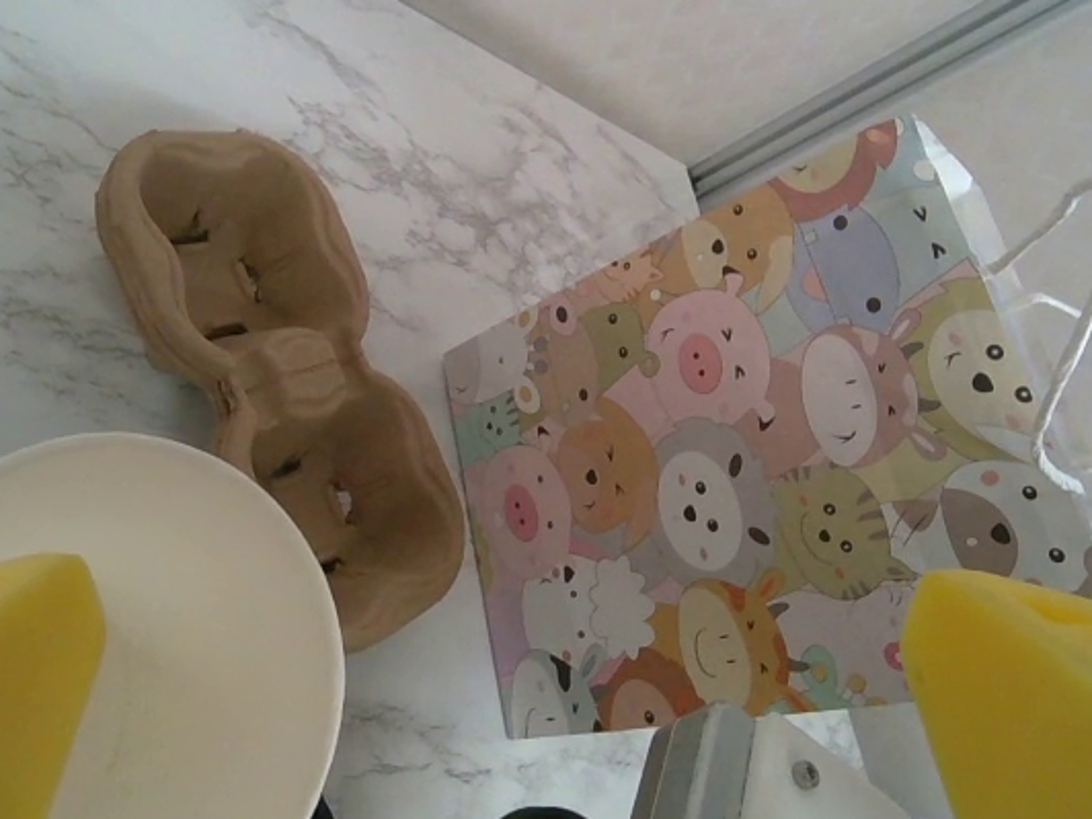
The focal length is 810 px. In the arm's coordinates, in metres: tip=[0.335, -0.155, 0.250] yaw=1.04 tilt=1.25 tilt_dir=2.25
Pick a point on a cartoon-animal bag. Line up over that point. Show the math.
Cartoon-animal bag: at (725, 448)
Where the gripper would land: (179, 686)
Gap right in the image ≈ 0.216 m
Gap up in the image ≈ 0.126 m
Image right, in the arm's axes = (cos(yaw), sin(yaw)) = (cos(1.04), sin(1.04)) = (0.506, 0.862)
Image up, in the arm's axes = (-sin(yaw), cos(yaw)) = (-0.862, 0.506)
Move = gap right × image right + gap up × image up = 0.216 × (0.506, 0.862) + 0.126 × (-0.862, 0.506) = (0.001, 0.250) m
Target = tip + move = (0.335, -0.155) + (0.001, 0.250) = (0.336, 0.095) m
Length of the move = √(0.001² + 0.250²) = 0.250 m
Lined up to begin with (within 0.02 m)? 0.250 ≥ 0.02, so no
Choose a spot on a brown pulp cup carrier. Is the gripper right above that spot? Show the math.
Brown pulp cup carrier: at (226, 245)
Where the gripper would land: (179, 686)
Gap right in the image ≈ 0.044 m
Gap up in the image ≈ 0.210 m
Image right, in the arm's axes = (cos(yaw), sin(yaw)) = (cos(1.04), sin(1.04)) = (0.506, 0.862)
Image up, in the arm's axes = (-sin(yaw), cos(yaw)) = (-0.862, 0.506)
Move = gap right × image right + gap up × image up = 0.044 × (0.506, 0.862) + 0.210 × (-0.862, 0.506) = (-0.159, 0.144) m
Target = tip + move = (0.335, -0.155) + (-0.159, 0.144) = (0.176, -0.011) m
Length of the move = √((-0.159)² + 0.144²) = 0.215 m
Lined up (within 0.02 m)? 0.215 ≥ 0.02, so no
